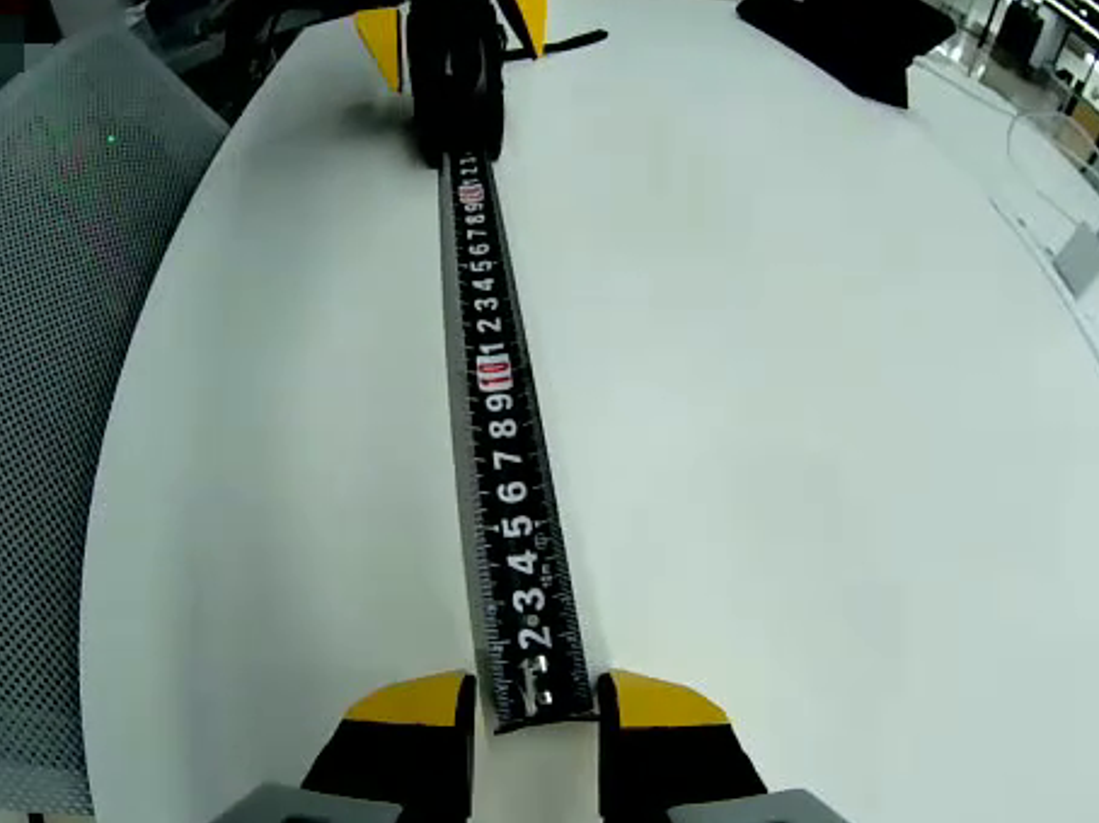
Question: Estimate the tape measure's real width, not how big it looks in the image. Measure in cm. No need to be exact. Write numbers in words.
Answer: three centimetres

